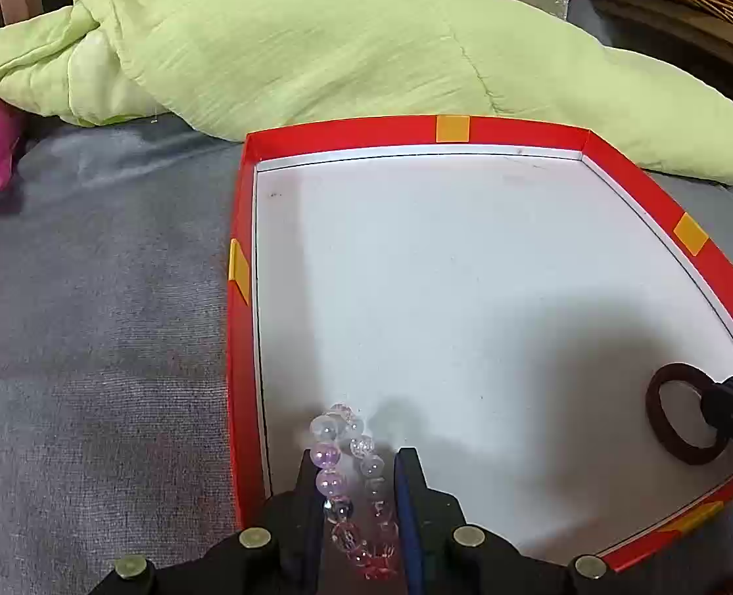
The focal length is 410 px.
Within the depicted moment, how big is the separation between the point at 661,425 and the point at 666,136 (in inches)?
12.50

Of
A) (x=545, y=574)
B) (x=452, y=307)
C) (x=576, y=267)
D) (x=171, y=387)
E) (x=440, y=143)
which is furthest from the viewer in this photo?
(x=440, y=143)

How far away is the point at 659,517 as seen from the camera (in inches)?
4.10

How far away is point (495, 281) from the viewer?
184 millimetres

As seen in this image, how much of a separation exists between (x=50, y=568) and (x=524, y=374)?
7.96 inches

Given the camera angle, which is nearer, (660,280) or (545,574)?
(545,574)

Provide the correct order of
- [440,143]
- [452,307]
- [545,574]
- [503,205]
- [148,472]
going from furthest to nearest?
[440,143], [503,205], [452,307], [148,472], [545,574]

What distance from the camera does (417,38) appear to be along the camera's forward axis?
0.263 m

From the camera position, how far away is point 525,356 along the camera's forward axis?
15.4cm

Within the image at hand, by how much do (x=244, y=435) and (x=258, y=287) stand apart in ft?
0.269

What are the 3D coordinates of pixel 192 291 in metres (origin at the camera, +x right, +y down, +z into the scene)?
(-0.086, -0.005, 0.187)

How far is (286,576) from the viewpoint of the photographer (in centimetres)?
6.5

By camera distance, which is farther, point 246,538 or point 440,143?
point 440,143

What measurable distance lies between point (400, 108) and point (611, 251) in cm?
18.5

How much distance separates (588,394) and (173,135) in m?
0.358

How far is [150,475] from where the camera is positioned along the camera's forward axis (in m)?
0.121

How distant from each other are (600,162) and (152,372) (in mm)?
339

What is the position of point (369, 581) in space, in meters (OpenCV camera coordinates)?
(0.001, 0.084, 0.099)

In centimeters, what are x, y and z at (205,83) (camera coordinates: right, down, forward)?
(-11.4, -16.2, 25.1)

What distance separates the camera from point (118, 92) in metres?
0.256

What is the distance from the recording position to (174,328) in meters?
0.171

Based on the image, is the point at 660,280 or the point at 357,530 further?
the point at 660,280

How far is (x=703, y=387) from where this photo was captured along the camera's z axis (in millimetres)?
136
